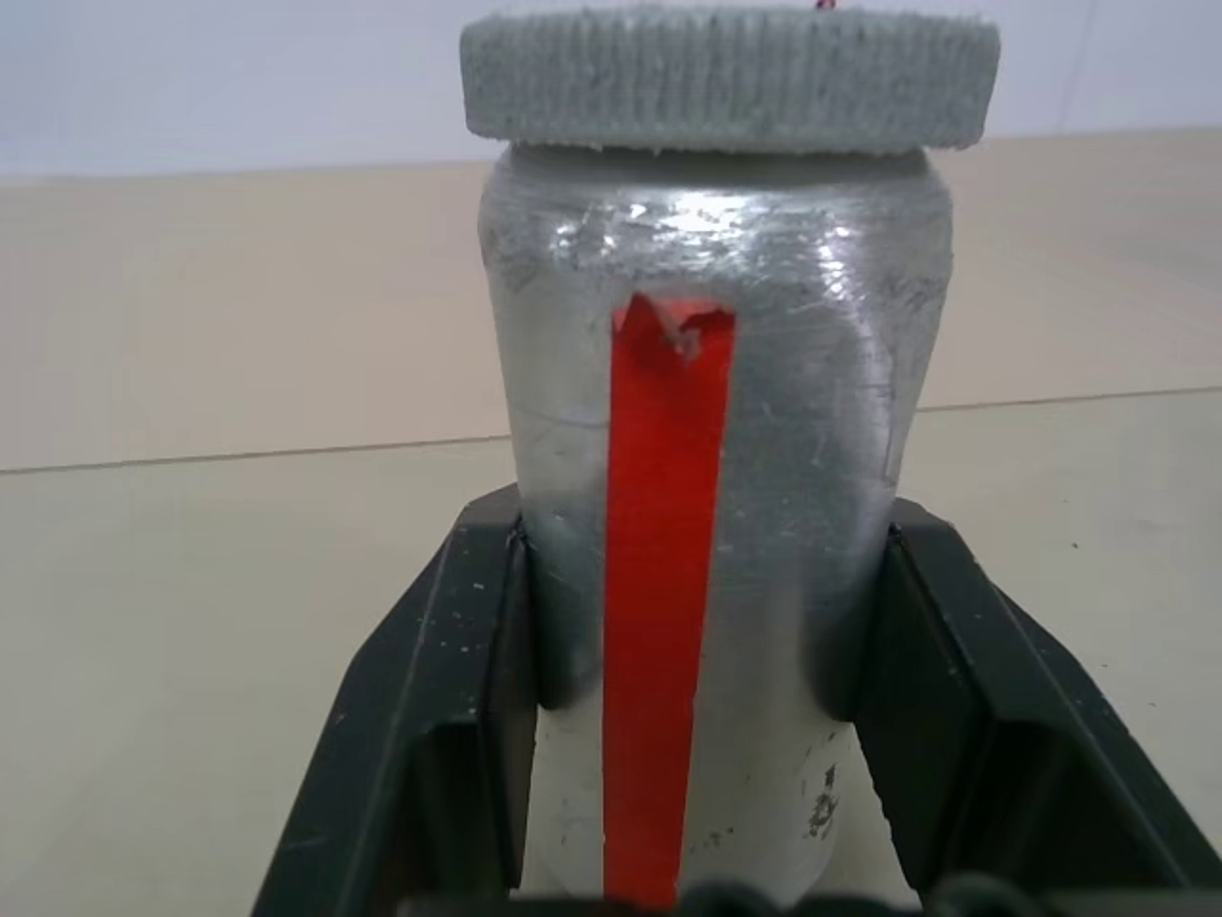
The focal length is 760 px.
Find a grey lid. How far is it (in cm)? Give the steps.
Location: (652, 77)
Edges: (462, 76), (991, 82)
Size in pixels = sqrt((991 - 462)^2 + (82 - 76)^2) = 529 px
Real size ≈ 4.3 cm
Depth = focal length * real size / size in pixels = 760 * 4.3 / 529 = 6.2 cm
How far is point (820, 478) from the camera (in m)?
0.064
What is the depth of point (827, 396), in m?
0.062
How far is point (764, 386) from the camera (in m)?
0.061
